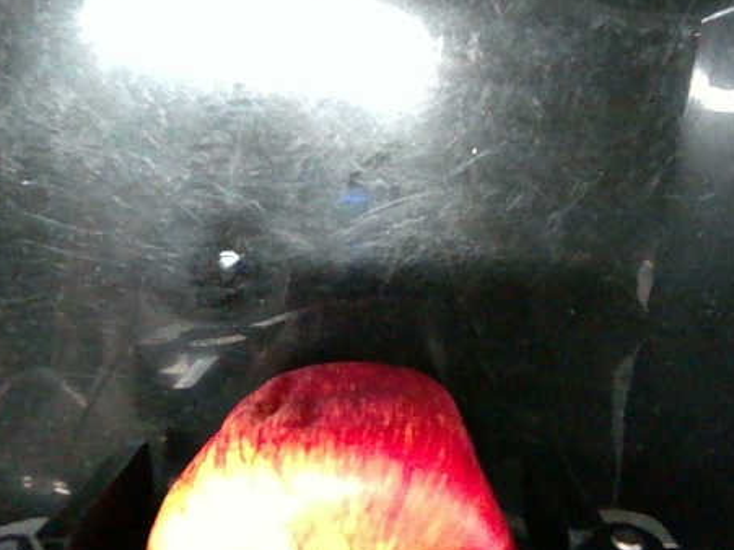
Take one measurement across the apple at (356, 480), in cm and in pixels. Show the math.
Physical size ≈ 5.4 cm
Edges: (176, 480), (487, 480)
Size in pixels = 487 - 176 = 311 px
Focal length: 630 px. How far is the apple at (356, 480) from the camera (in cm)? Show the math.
Distance = focal length × physical size / size in pixels = 630 × 5.4 / 311 = 10.9 cm
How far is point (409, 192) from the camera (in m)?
0.156
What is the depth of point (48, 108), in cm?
15.3
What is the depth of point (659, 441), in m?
0.162
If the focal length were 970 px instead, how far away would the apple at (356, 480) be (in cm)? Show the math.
Distance = focal length × physical size / size in pixels = 970 × 5.4 / 311 = 16.8 cm
